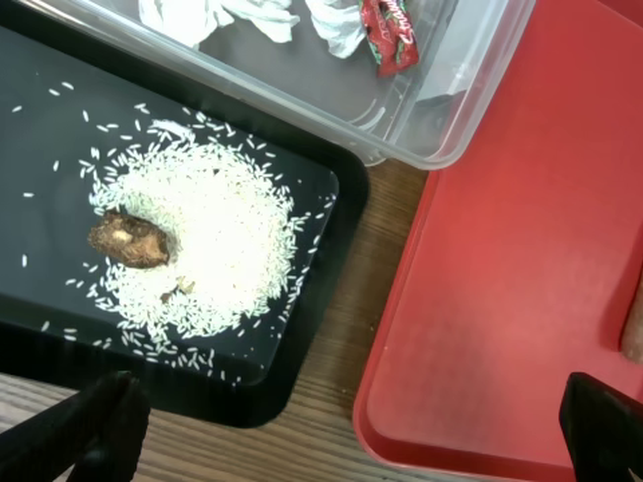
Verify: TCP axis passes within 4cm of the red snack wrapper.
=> No.
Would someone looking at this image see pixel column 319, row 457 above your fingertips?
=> No.
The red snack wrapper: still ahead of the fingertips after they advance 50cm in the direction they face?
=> No.
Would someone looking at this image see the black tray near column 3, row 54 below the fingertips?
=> No.
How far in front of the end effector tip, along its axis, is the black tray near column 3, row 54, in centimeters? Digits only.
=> 19.4
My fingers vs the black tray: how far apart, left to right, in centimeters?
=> 19.8 left
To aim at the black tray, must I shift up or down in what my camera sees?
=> up
